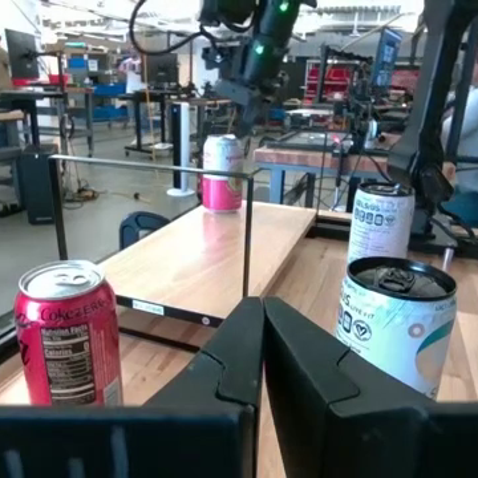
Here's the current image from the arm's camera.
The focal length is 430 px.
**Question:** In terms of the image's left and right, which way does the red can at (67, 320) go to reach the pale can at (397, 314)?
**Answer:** right

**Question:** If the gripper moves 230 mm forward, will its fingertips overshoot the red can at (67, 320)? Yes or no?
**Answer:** yes

